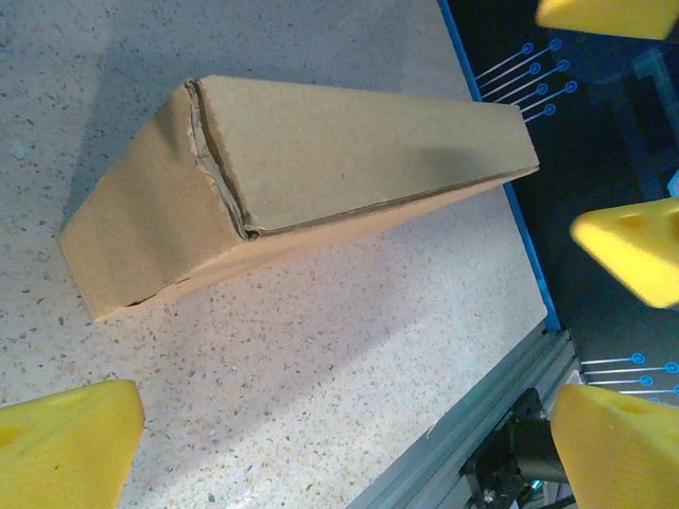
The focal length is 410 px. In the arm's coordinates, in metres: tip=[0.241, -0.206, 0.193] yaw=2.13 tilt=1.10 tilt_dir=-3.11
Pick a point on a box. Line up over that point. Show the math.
Box: at (319, 171)
Spot straight below the gripper: (101, 417)
Offset right in the picture ~ 0.005 m
Offset up in the picture ~ 0.075 m
Picture right, in the arm's axes = (cos(yaw), sin(yaw)) = (cos(2.13), sin(2.13)) = (-0.531, 0.848)
Picture up, in the arm's axes = (-sin(yaw), cos(yaw)) = (-0.848, -0.531)
Move = offset right * picture right + offset up * picture up = 0.005 * (-0.531, 0.848) + 0.075 * (-0.848, -0.531) = (-0.066, -0.036) m
Target = tip + move = (0.241, -0.206) + (-0.066, -0.036) = (0.175, -0.242) m
Length of the move = sqrt((-0.066)**2 + (-0.036)**2) = 0.075 m
Lined up to begin with (within 0.02 m)? 0.075 >= 0.02, so no
